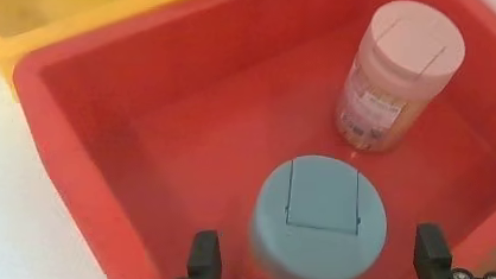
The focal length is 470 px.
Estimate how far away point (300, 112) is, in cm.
29.2
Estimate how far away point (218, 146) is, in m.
0.27
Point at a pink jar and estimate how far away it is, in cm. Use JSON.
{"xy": [411, 52], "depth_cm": 22.5}
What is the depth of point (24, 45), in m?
0.20
